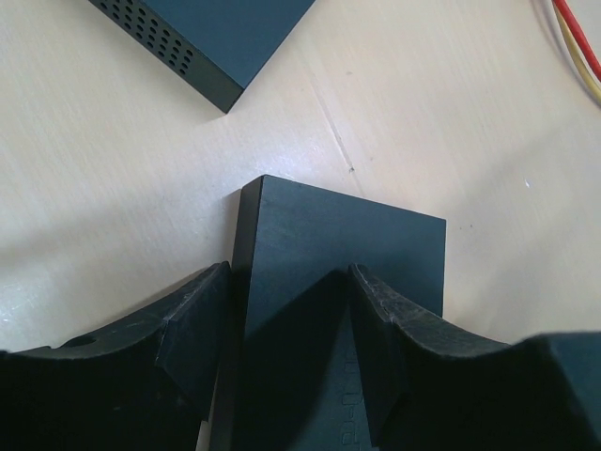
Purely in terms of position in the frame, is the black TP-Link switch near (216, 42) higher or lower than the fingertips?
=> higher
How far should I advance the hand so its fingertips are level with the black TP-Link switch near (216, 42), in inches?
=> 2
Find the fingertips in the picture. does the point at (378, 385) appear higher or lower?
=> lower
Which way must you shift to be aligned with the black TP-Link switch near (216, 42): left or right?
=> left
